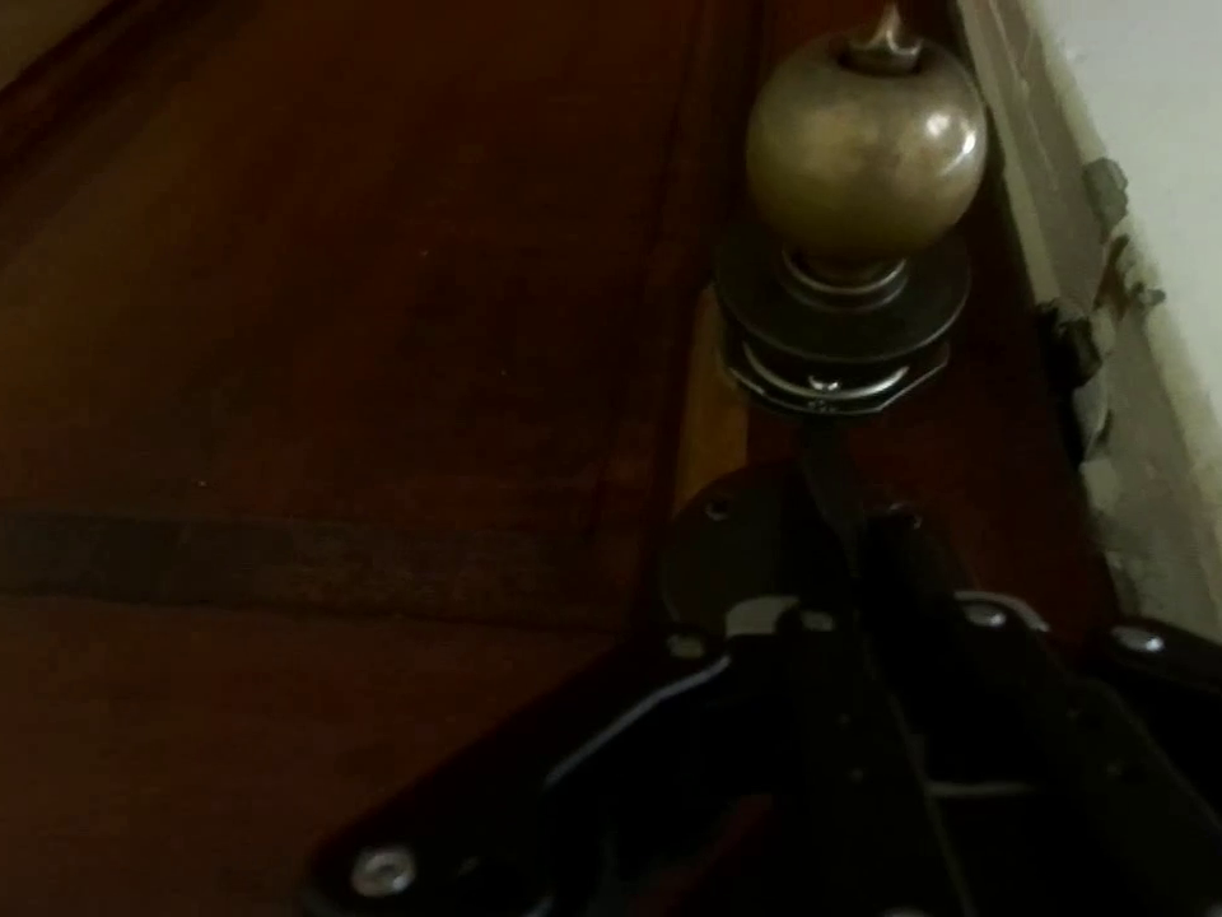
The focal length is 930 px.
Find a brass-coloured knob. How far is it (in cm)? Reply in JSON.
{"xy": [868, 110], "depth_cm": 19.2}
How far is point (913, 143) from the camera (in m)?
0.19
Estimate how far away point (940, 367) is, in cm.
24.2
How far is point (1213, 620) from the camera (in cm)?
17.1
